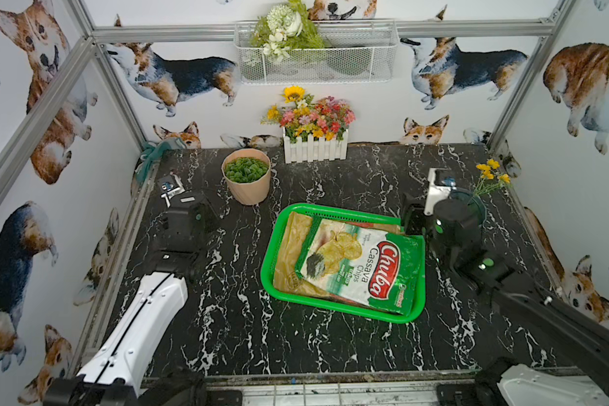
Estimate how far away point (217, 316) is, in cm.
88.4
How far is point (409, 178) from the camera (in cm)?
116.2
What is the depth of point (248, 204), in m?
1.082
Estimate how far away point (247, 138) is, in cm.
125.2
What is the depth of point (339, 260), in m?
0.874
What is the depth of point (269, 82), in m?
0.922
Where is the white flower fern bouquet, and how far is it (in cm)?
(286, 29), 79.9 cm
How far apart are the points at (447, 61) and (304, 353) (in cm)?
86.5
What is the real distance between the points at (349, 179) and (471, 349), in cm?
55.9
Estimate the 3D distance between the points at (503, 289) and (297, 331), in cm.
48.4
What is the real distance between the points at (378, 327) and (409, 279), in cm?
14.1
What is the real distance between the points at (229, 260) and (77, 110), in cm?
52.9
